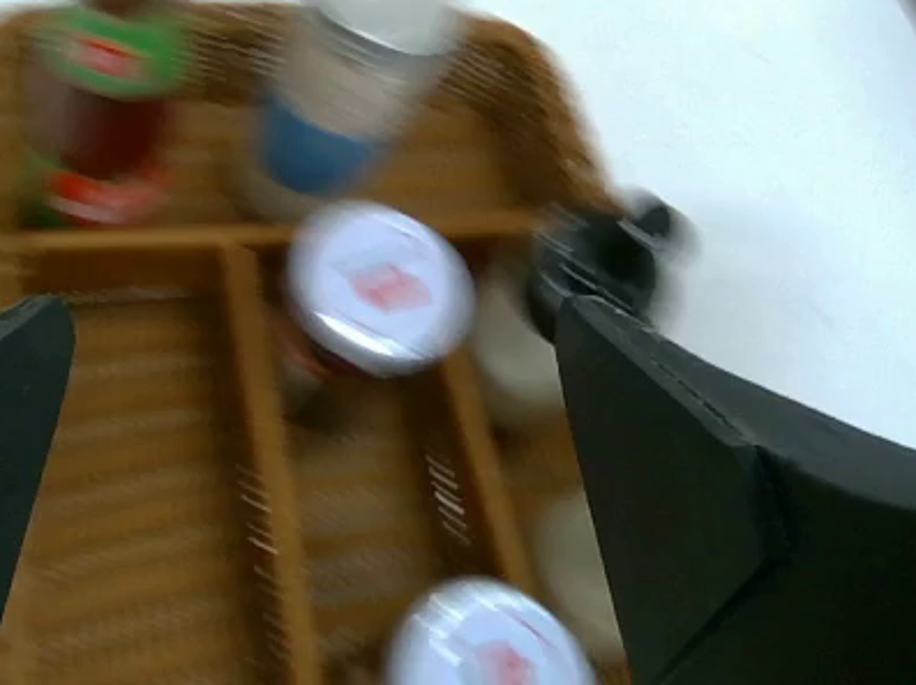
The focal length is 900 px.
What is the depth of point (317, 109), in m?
0.355
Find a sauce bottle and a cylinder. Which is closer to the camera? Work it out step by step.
Sauce bottle: at (114, 33), depth ≈ 28.6 cm
Cylinder: at (351, 68), depth ≈ 33.3 cm
Compare the depths: 28.6 < 33.3
Closer to the camera: sauce bottle
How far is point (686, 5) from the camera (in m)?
0.635
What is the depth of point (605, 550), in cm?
12.4
